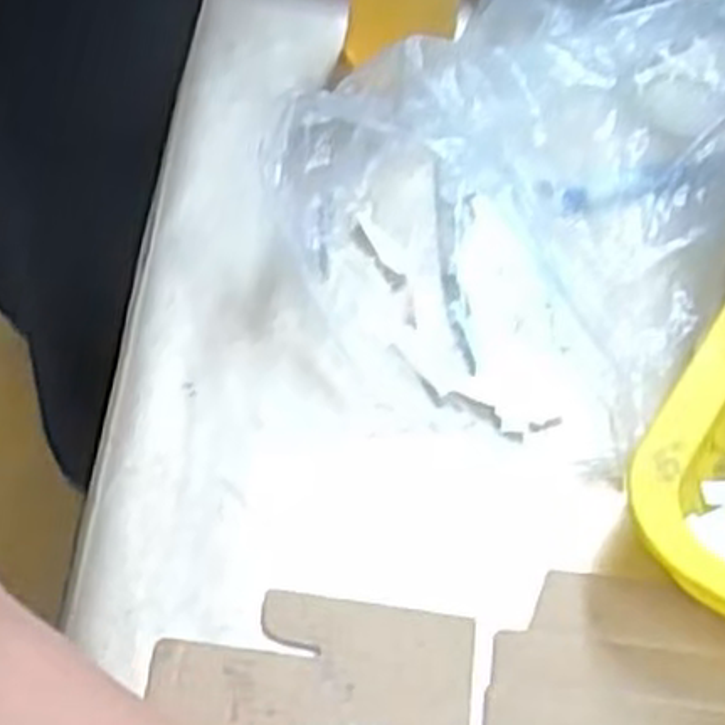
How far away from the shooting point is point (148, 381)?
462mm

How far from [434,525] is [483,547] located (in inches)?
0.76

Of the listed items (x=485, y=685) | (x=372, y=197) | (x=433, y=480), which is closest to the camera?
(x=485, y=685)

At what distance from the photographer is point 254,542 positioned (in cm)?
42.8

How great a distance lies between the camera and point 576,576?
1.412 ft

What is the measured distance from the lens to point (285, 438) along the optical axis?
45.6cm

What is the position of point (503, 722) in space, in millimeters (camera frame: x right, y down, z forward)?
(47, 121, 398)

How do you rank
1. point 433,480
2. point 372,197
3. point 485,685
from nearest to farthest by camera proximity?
point 485,685
point 433,480
point 372,197

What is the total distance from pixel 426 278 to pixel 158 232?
11.4 cm

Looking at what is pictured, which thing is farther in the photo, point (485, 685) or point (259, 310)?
point (259, 310)

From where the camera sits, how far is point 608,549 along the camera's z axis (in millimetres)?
438

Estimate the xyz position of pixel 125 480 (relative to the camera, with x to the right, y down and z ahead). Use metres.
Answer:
(-0.087, 0.043, 0.439)

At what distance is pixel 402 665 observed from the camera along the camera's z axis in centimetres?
40.5

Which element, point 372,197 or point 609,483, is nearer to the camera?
point 609,483

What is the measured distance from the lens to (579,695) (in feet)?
1.333

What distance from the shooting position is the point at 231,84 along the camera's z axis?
0.551m

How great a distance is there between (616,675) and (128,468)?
0.622ft

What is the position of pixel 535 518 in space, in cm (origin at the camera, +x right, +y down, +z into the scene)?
(6.4, 5.8, 44.2)

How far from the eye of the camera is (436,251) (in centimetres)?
50.2

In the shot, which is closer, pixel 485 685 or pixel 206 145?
pixel 485 685

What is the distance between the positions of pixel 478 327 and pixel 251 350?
9.1 cm

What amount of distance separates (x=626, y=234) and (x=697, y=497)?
0.349 feet

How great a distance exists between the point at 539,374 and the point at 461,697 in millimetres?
133
